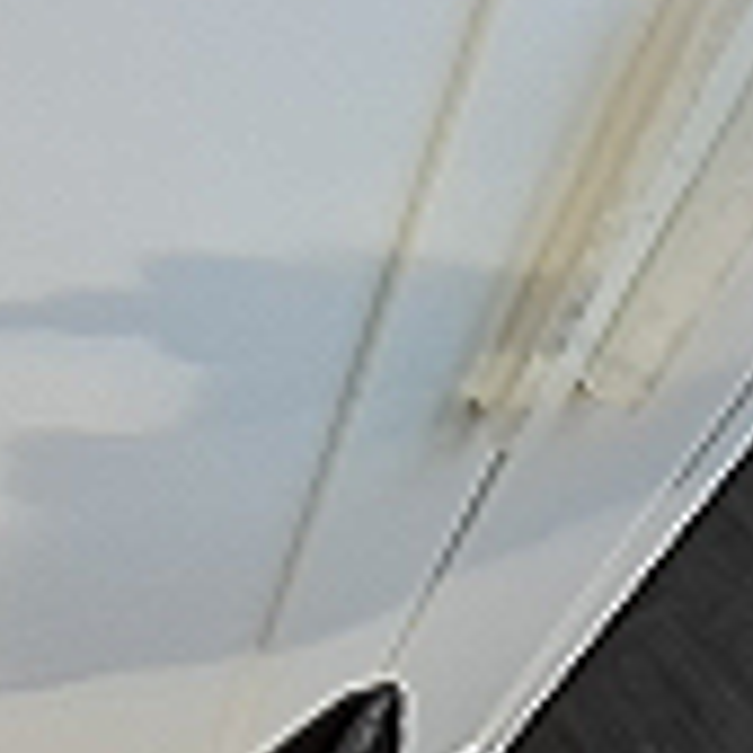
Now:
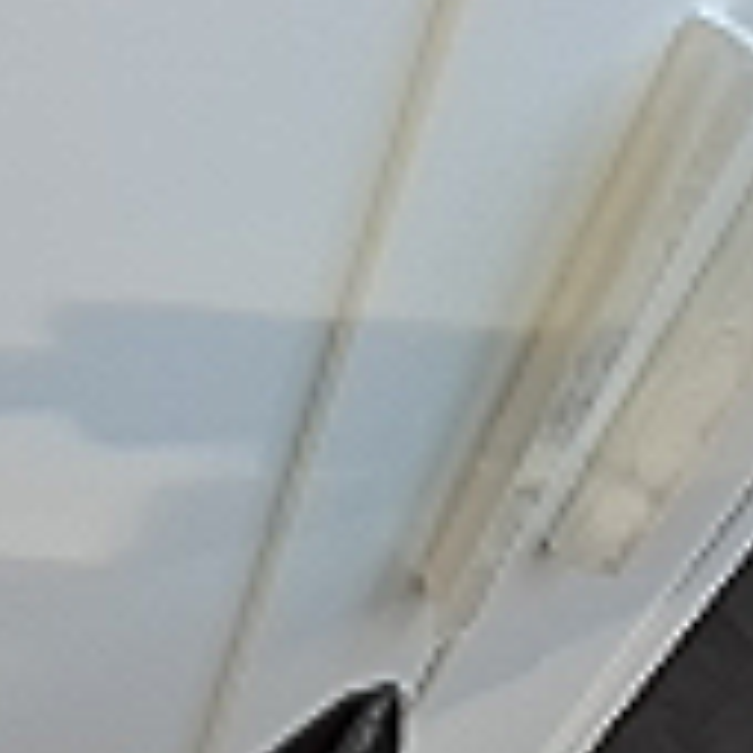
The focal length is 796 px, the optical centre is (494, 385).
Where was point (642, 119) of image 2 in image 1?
out of view
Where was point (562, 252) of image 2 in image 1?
[603, 109]
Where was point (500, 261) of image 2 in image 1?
[553, 113]
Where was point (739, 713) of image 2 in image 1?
[747, 608]
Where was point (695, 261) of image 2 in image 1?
[713, 124]
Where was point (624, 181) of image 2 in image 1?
[656, 45]
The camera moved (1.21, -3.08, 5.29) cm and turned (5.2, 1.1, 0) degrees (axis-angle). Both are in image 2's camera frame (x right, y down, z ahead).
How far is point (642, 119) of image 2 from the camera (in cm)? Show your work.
Same point in image 1: out of view, so can't triangulate
Depth ≈ 19.1 cm
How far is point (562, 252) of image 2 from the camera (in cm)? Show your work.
Same point in image 1: (603, 109)
Lens distortion: small
Without the rotation = (603, 109) rotated by (-5.2, -1.1, 0) degrees = (585, 188)
Disparity in y = 188 − 252 = -64 px
Pixels from centre = 188 − 385 = -197 px
Depth = (focal length × move down − pixels from centre × move ahead) ÷ disparity = (796 × (-3.08) − (-197) × 5.29) ÷ (-64) = (-2451.68 − (-1042.13)) ÷ (-64) = -1409.55 ÷ (-64) = 22.0 cm
